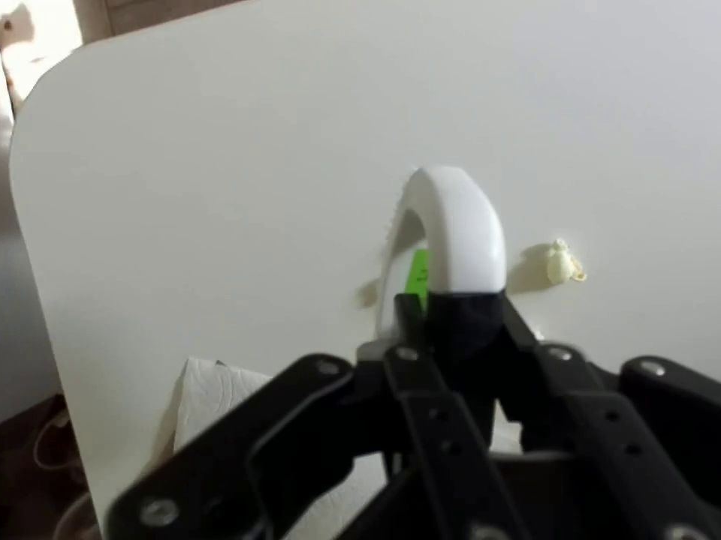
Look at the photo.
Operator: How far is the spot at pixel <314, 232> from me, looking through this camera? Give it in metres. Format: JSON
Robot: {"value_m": 0.31}
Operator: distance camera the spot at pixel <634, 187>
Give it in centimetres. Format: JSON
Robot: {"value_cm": 27}
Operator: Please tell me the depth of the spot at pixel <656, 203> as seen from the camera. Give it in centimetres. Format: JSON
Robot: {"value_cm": 27}
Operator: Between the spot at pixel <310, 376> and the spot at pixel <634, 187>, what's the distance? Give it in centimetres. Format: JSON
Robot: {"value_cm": 22}
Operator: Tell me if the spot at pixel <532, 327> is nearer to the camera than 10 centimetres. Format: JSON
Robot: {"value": false}
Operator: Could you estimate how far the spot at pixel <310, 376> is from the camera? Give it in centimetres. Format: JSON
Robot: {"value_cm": 12}
